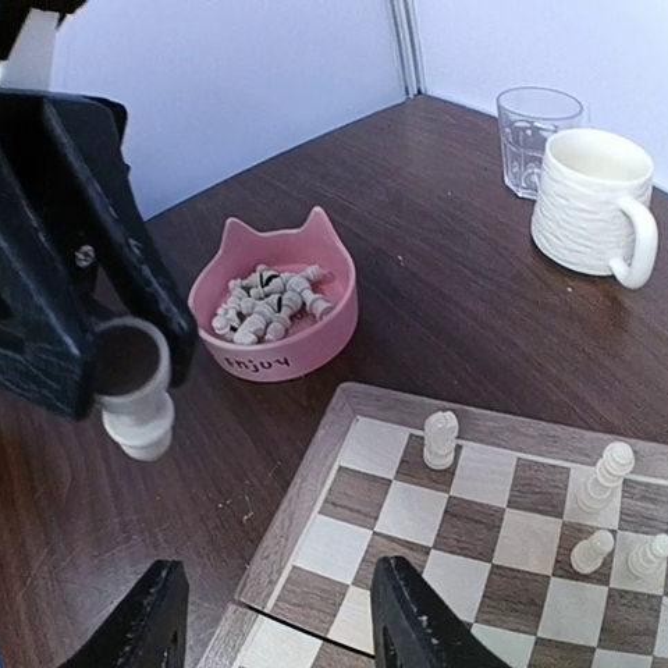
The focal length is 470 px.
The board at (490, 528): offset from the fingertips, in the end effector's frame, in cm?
10.4 right, 8.1 down and 8.2 forward
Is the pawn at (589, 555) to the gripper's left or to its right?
right
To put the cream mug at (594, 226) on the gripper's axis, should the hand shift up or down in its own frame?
up
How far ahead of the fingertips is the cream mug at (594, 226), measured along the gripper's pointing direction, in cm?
22.9
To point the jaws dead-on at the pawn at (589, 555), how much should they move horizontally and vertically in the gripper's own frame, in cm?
14.0 right and 7.1 down
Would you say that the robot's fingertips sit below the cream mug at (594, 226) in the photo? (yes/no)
Yes.
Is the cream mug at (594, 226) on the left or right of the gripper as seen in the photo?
right
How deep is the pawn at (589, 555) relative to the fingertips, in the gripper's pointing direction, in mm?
46
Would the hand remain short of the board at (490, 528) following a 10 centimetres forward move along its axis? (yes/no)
No.
